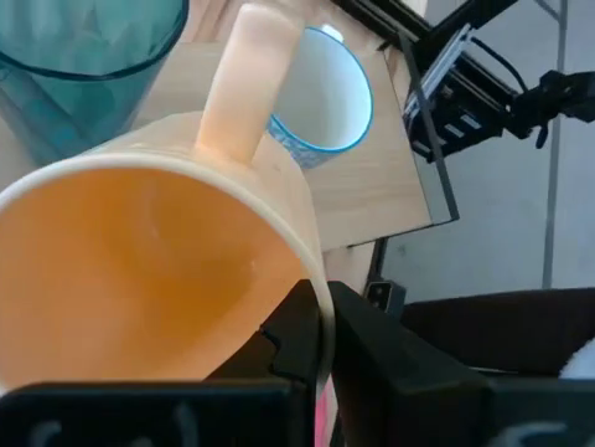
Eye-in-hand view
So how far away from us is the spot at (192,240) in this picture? 163 millimetres
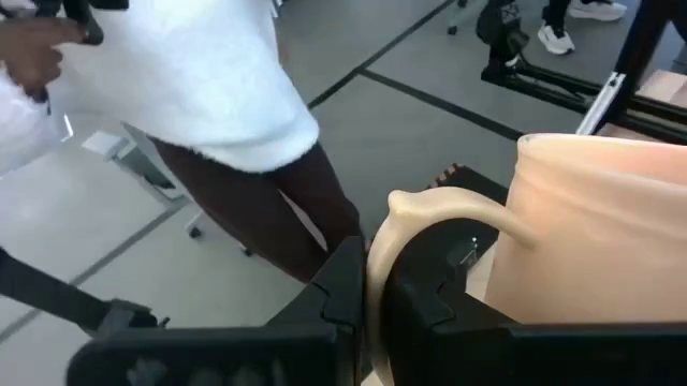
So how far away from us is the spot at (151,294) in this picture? 1794 millimetres
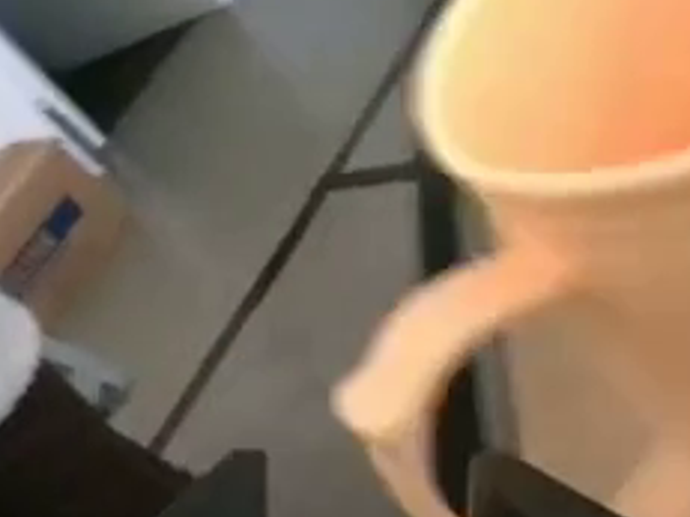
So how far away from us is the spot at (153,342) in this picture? 2573 millimetres
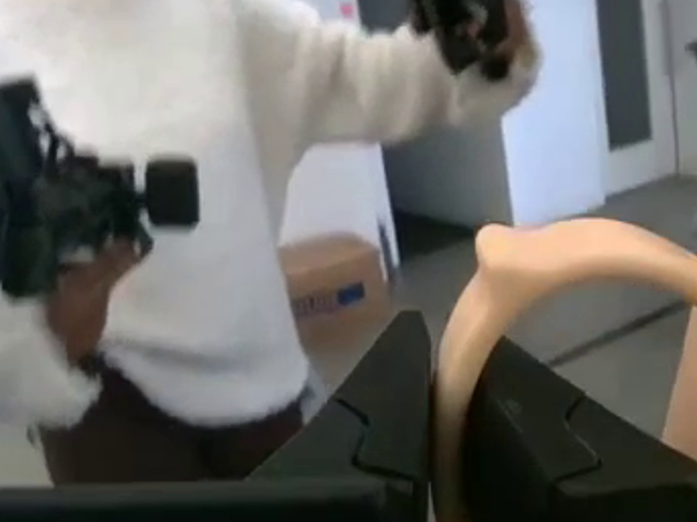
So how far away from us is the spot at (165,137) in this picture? 697 millimetres
